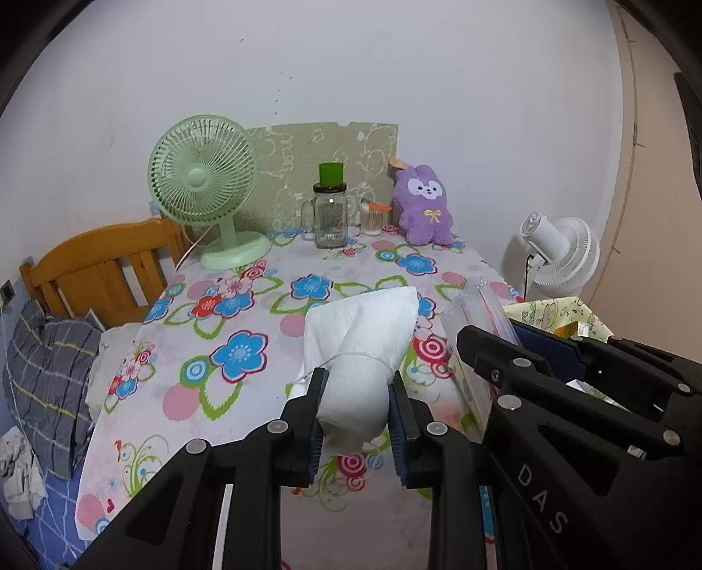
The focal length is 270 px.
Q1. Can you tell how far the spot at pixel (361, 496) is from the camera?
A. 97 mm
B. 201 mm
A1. B

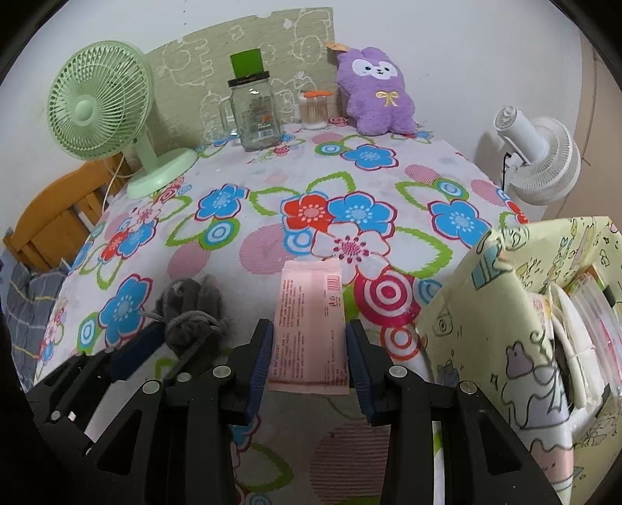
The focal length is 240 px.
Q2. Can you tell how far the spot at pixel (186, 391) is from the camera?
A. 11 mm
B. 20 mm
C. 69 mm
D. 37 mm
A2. C

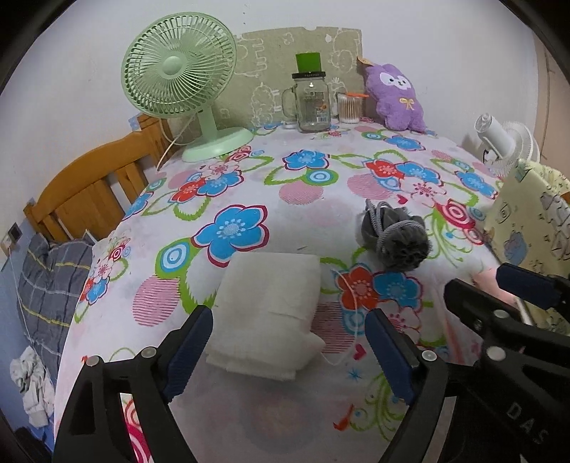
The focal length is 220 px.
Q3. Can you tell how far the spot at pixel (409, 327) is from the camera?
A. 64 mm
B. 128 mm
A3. B

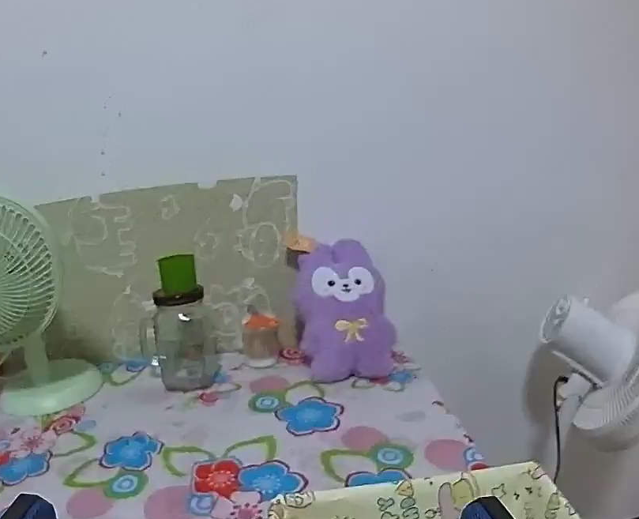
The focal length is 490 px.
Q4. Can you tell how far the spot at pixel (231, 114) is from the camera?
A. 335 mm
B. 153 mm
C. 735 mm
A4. C

